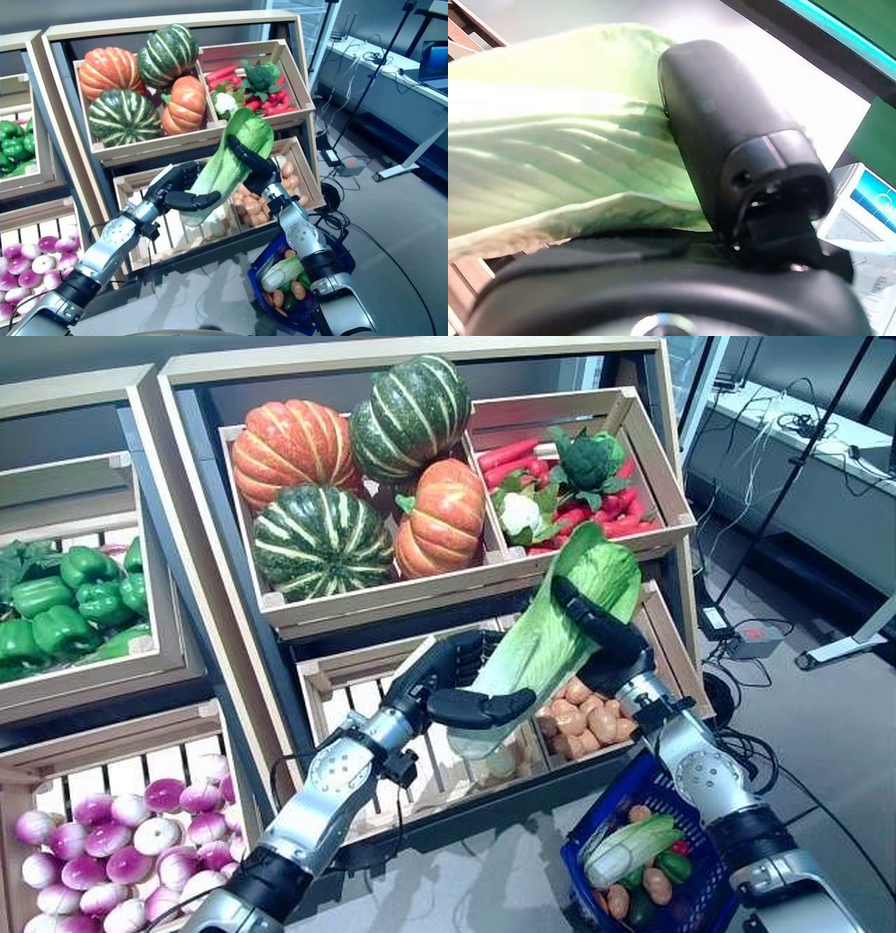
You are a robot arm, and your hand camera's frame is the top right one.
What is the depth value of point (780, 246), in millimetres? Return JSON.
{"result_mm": 49}
